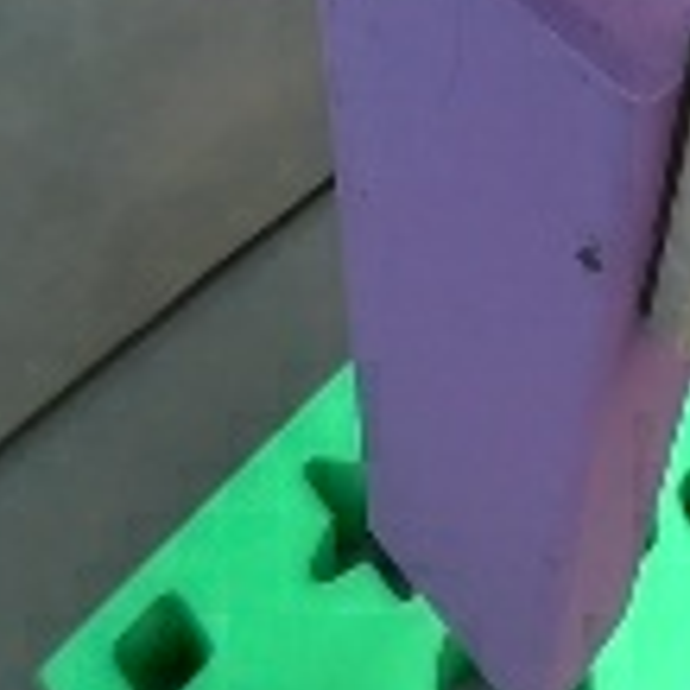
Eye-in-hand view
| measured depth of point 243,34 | 486mm. |
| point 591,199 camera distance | 126mm. |
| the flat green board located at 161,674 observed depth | 376mm. |
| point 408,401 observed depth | 203mm. |
